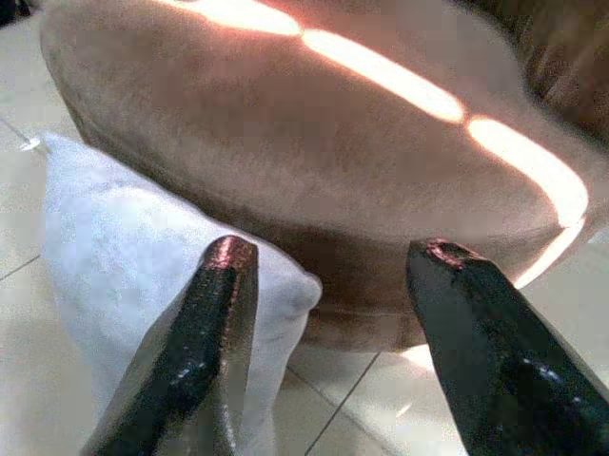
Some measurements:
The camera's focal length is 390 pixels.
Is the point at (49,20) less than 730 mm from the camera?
yes
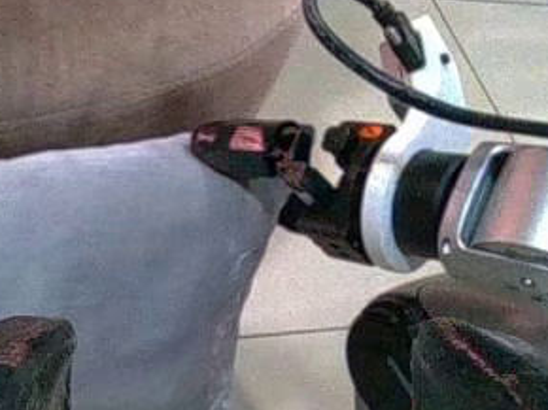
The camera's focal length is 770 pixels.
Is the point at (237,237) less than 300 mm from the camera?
no
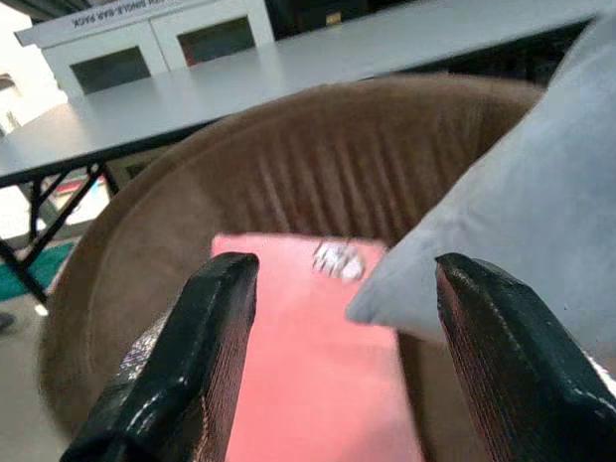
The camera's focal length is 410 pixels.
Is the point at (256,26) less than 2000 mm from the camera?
yes
